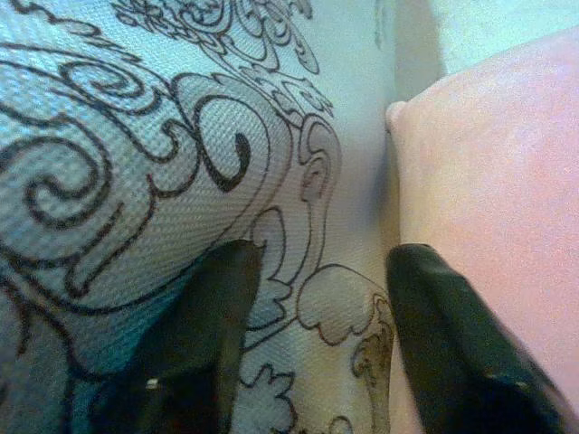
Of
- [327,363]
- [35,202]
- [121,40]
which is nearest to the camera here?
[35,202]

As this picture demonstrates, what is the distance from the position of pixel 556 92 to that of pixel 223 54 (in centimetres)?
14.1

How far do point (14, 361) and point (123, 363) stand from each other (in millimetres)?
20

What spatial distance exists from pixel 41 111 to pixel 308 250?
0.293 ft

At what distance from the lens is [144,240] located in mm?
76

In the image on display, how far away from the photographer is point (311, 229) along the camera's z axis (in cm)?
13.5

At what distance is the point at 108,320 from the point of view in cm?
7.2

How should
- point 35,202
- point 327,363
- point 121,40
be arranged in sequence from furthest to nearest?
point 327,363 > point 121,40 > point 35,202

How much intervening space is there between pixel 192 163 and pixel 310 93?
8.4 cm

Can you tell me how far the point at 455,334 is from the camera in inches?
2.58

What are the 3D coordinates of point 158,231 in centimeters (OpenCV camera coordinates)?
(-2.8, 0.3, 7.8)

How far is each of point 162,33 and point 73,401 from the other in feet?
0.298

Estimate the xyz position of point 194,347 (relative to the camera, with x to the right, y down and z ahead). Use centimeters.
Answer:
(-1.7, 2.3, 6.5)

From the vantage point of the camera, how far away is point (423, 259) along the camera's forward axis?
0.287 ft

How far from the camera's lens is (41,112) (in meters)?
0.065

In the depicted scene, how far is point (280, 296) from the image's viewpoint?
11.8 cm

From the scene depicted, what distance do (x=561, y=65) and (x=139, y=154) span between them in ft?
0.619

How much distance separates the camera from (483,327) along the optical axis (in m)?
0.065

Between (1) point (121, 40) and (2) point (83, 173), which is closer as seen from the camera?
(2) point (83, 173)

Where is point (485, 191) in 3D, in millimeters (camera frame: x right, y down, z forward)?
(75, -10, 141)

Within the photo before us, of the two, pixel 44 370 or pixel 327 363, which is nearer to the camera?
pixel 44 370

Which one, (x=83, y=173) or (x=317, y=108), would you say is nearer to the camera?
(x=83, y=173)

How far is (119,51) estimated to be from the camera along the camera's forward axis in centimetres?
8.6
